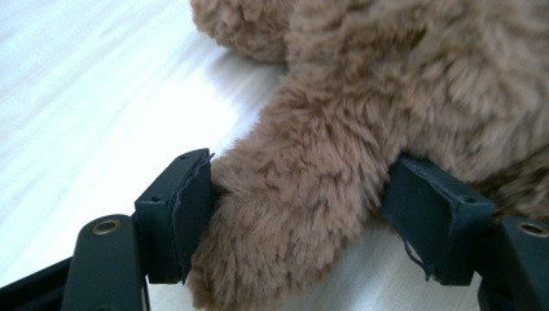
Judging by depth only, is point (425, 233) nearer to the viewer than point (29, 95)? (Y/N)
=> Y
Camera-to-point (534, 51) range?
=> 93 mm
Give me the depth of point (88, 161).
=> 168 mm
Please determine how far apart point (219, 204) and point (522, 145) are.
=> 96 mm
does point (44, 139) sit closer to the lens than point (219, 204) does
(Y/N)
=> N
